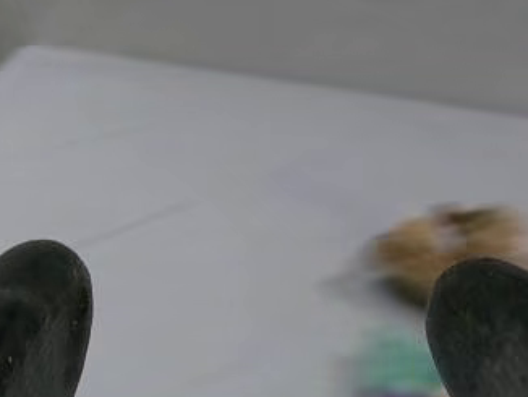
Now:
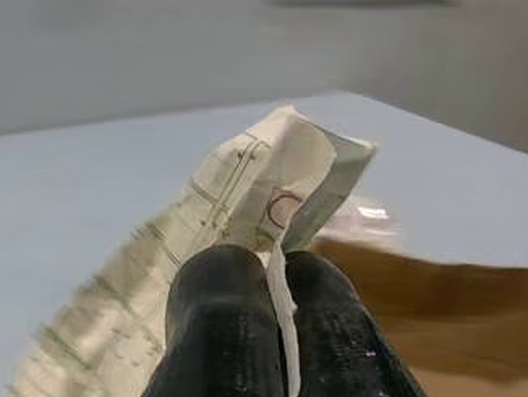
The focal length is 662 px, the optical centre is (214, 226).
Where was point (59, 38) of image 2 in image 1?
[362, 6]
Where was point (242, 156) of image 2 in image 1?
moved
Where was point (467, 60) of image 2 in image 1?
out of view
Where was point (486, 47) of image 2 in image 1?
out of view
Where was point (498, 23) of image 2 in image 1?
out of view
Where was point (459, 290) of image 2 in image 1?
out of view
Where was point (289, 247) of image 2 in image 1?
on the gripper
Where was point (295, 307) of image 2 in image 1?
on the gripper
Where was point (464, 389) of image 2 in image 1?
out of view
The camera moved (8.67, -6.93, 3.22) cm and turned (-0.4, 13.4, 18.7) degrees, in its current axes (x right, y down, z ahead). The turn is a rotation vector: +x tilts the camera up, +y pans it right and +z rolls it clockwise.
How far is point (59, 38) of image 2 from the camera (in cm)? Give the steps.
Same point in image 1: (362, 6)
Lens distortion: small
Without the rotation = (362, 6) rotated by (0.4, -13.4, -18.7) degrees = (130, -7)
Disparity in x = 130 - 59 = 71 px
Pixels from centre = 130 - 214 = -84 px
Depth = (focal length · move right - pixels from centre · move ahead) / disparity = (662 · 8.67 - (-84) · 3.22) / 71 = (5739.54 - (-270.48)) / 71 = 6010.02 / 71 = 84.6 cm
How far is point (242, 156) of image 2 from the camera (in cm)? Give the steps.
Same point in image 1: it moved, so can't triangulate
Estimated depth ≈ 11.3 cm
